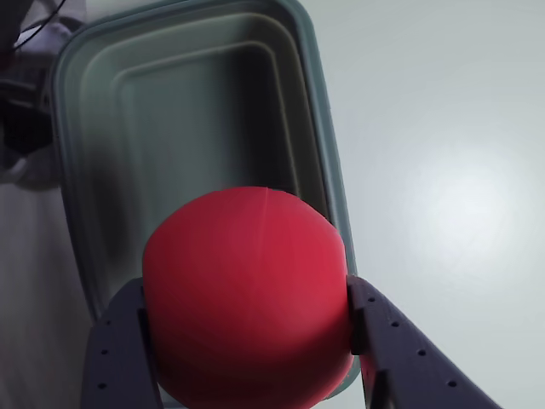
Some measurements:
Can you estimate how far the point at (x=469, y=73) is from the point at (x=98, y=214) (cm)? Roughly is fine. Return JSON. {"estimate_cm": 21}
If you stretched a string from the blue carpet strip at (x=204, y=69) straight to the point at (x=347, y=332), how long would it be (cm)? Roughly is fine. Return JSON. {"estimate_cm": null}
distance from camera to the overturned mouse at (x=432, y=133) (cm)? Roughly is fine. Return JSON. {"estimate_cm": null}
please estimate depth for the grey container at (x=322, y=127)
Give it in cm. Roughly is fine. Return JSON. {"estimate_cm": 18}
